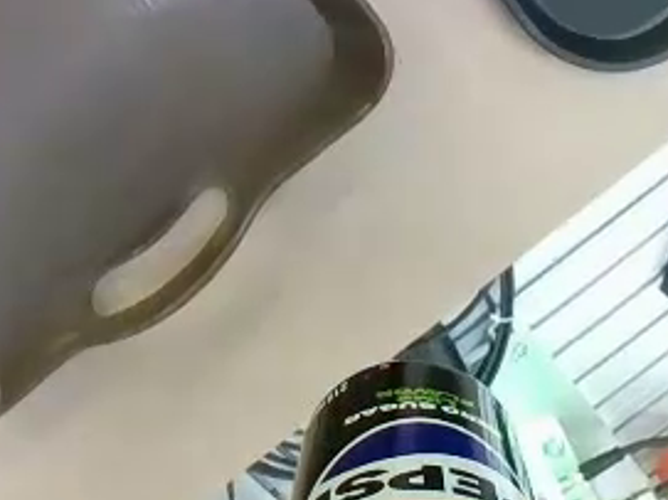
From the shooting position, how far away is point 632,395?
0.644 m

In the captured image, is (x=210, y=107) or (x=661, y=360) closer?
(x=210, y=107)

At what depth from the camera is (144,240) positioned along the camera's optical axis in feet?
1.358

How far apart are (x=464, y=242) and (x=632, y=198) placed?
0.698 feet

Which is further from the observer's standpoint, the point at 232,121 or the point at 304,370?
the point at 304,370

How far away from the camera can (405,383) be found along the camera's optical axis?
178mm

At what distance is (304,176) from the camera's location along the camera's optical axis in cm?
41.2

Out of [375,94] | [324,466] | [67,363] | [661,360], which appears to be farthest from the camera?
[661,360]

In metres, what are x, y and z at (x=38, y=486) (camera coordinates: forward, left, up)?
(0.464, 0.165, -0.128)

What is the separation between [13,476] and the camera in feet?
1.508

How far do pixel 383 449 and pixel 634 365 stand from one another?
1.736ft

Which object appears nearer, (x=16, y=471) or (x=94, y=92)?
(x=94, y=92)

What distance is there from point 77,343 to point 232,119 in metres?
0.128

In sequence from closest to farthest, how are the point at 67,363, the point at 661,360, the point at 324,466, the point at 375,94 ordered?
the point at 324,466, the point at 375,94, the point at 67,363, the point at 661,360

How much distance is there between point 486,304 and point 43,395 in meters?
0.302

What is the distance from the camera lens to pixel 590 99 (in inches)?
16.13

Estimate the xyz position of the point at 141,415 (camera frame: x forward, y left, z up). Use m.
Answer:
(0.451, 0.100, -0.084)

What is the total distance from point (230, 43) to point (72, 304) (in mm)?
146

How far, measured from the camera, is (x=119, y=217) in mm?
409

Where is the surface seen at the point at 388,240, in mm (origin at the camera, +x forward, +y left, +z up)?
(428, -26, 5)

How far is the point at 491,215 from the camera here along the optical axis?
1.404 feet

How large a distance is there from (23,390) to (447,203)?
225mm

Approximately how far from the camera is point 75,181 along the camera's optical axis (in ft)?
1.314
